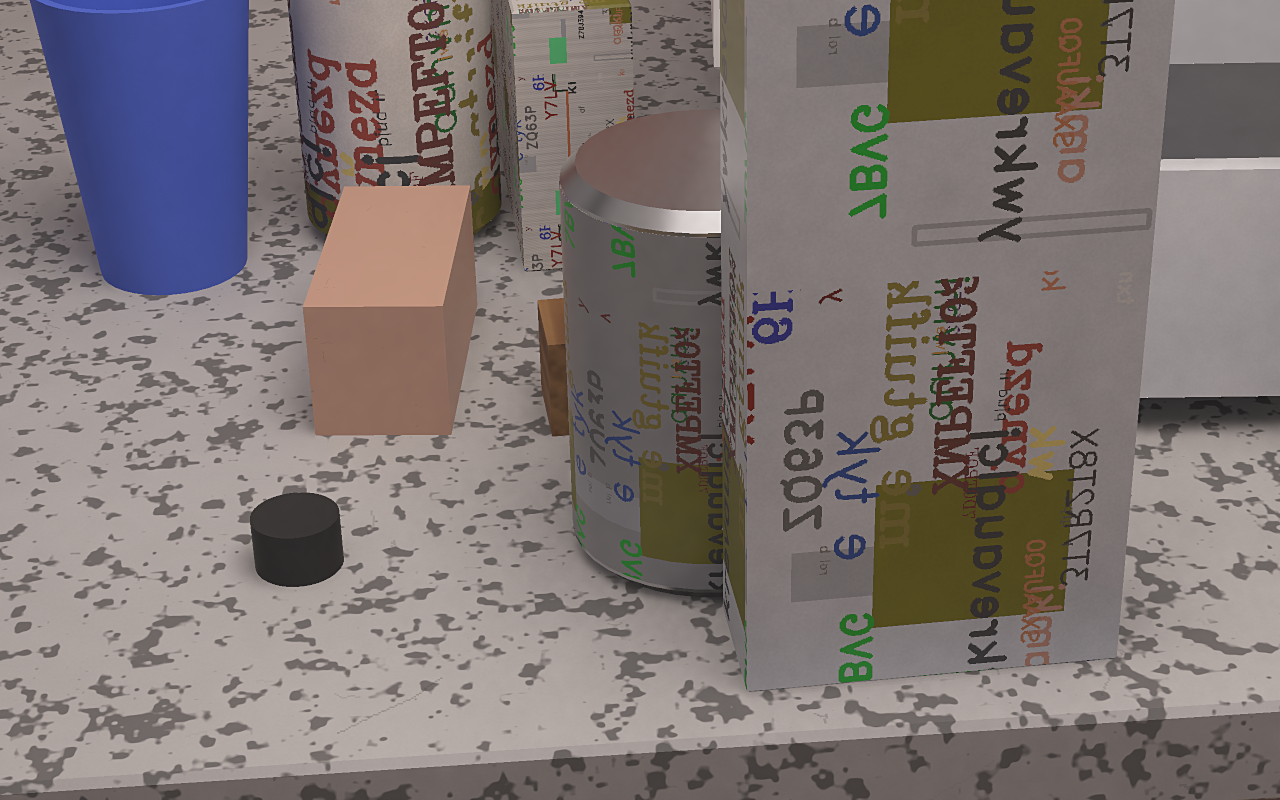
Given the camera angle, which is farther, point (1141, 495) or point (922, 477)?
point (1141, 495)

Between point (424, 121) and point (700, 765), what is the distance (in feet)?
0.963

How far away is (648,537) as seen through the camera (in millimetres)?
615

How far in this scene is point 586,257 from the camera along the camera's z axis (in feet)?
1.935

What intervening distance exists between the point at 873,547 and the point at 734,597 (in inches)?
1.69

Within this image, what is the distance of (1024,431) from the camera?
1.836 ft

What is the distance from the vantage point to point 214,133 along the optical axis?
0.768m

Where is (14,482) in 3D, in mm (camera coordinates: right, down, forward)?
(-179, 24, 684)

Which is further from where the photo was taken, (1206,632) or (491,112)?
(491,112)

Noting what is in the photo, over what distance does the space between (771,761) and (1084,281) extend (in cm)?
13.7

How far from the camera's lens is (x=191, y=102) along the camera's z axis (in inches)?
29.79

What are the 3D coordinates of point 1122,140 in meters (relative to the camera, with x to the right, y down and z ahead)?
(0.107, -0.057, 0.527)

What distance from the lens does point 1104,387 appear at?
557 mm

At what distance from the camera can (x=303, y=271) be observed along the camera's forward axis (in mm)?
805

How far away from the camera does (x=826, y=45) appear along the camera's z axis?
50.8 cm
